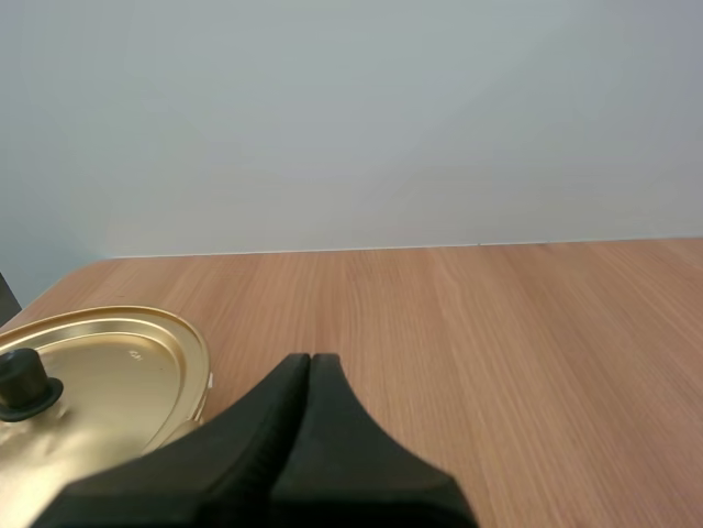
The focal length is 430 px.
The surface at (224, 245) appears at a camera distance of 51 centimeters.
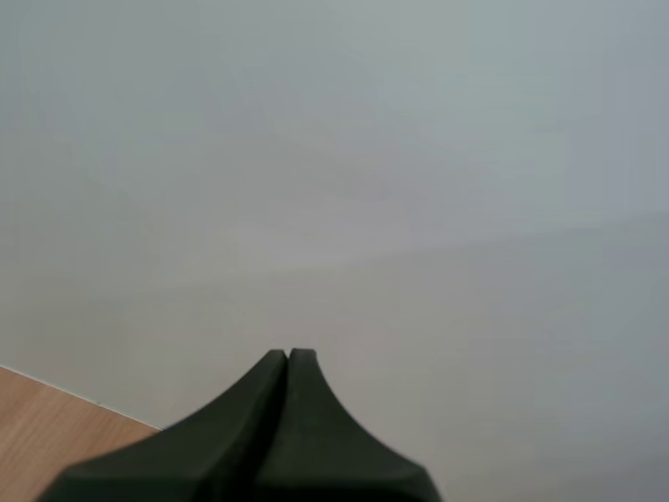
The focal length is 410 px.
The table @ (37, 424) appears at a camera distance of 43 centimeters.
